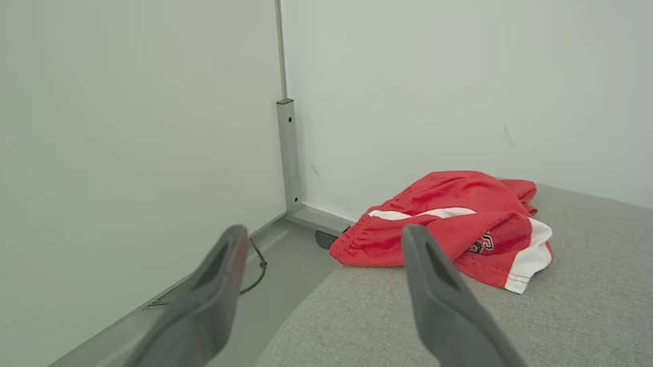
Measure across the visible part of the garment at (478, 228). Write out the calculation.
True span ~ 19.1 cm
Edge pixels: (367, 211), (548, 240)
Span in pixels = sqrt((548 - 367)**2 + (240 - 211)**2) = 183 px
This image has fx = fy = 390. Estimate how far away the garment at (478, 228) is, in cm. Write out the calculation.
Distance = focal length * true span / span in pixels = 390 * 19.1 / 183 = 40.7 cm
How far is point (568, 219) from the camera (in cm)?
44.1
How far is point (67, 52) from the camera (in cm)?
52.1
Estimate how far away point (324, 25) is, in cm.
82.4
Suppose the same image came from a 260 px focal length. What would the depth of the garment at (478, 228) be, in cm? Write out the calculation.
Distance = focal length * true span / span in pixels = 260 * 19.1 / 183 = 27.1 cm
